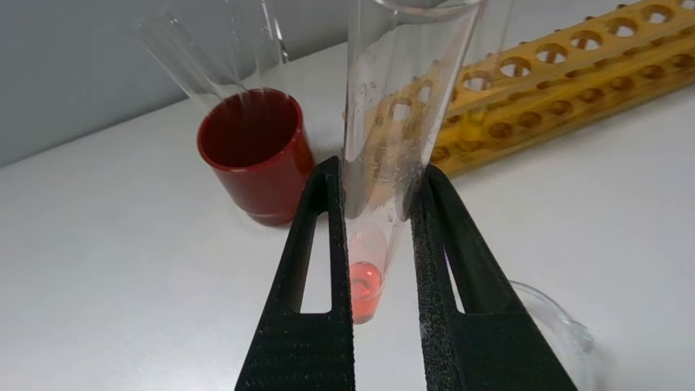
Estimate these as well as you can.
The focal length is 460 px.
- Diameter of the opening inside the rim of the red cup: 7.3 centimeters
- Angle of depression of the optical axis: 56 degrees
